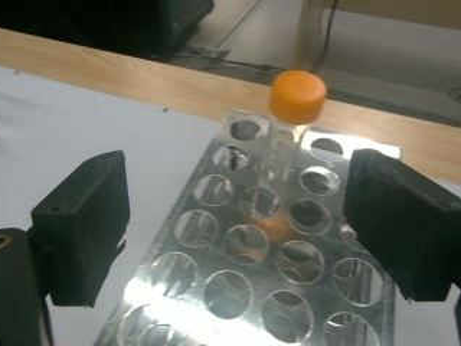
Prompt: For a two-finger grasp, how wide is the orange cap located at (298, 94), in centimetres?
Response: 1.9 cm

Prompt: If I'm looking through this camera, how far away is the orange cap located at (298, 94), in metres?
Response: 0.116 m

